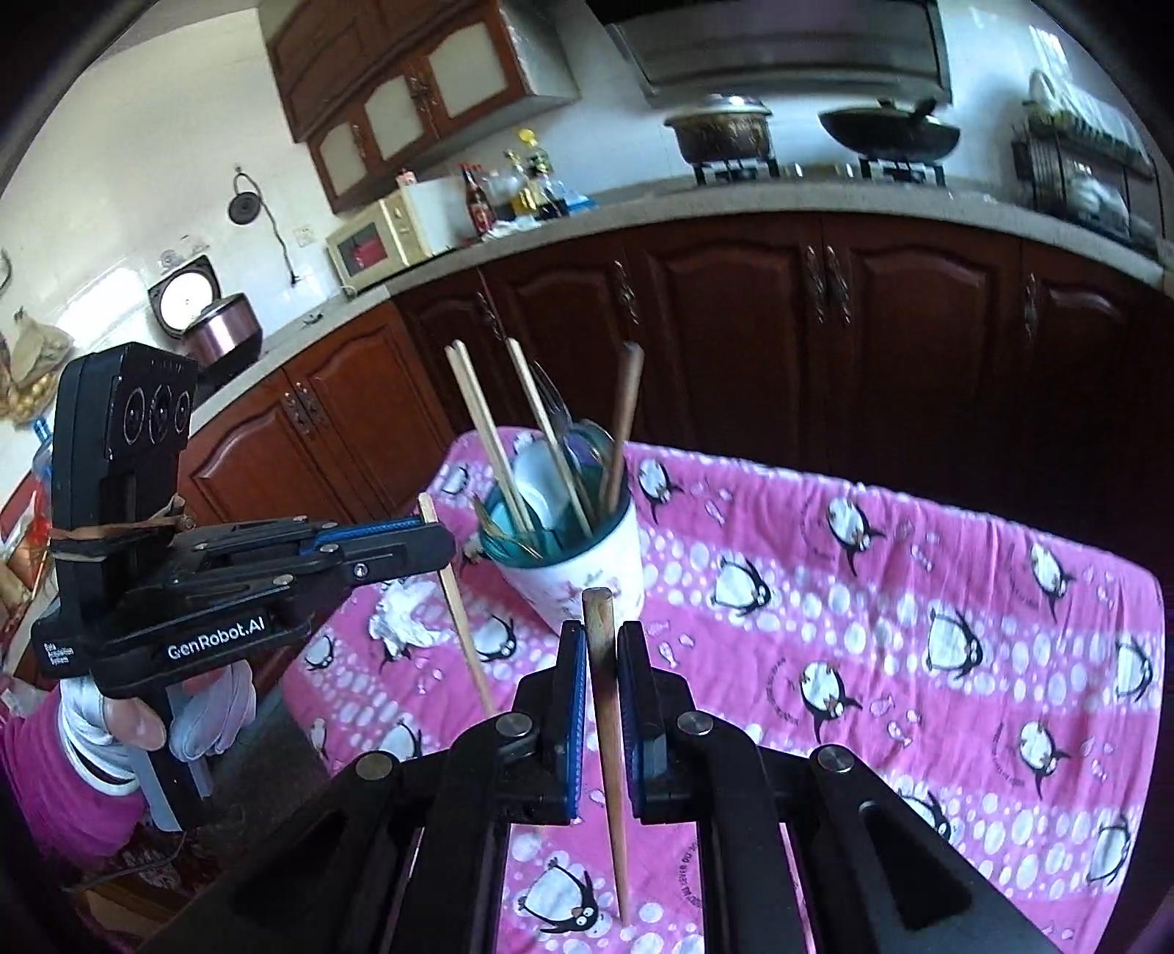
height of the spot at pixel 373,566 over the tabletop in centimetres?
22.6 centimetres
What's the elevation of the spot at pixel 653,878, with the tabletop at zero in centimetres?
0.0 centimetres
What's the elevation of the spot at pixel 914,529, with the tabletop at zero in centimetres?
4.7 centimetres
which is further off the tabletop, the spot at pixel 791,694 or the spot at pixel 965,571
The spot at pixel 965,571
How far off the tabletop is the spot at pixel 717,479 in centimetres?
4.8 centimetres
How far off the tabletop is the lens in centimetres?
31.1 centimetres
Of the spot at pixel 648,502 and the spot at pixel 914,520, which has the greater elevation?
The spot at pixel 914,520
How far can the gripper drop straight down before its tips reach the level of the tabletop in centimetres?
20.2 centimetres
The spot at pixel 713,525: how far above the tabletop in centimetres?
2.2 centimetres
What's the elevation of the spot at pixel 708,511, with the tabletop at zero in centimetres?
2.9 centimetres
